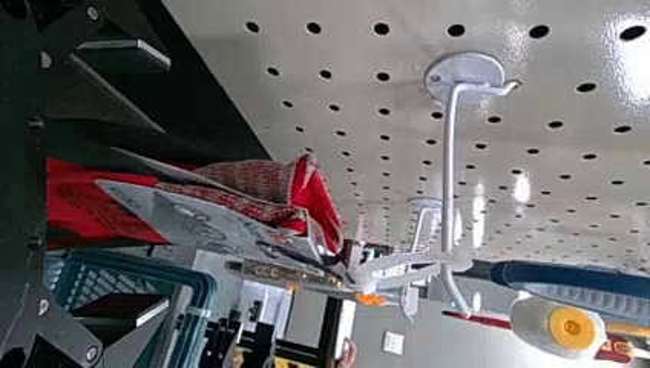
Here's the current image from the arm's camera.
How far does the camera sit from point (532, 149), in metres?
0.193
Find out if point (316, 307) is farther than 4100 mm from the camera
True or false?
false
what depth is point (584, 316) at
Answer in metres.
0.226
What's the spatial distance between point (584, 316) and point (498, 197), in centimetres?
9.8
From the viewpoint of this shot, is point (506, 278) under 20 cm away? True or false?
true
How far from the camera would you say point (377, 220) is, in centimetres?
39.2
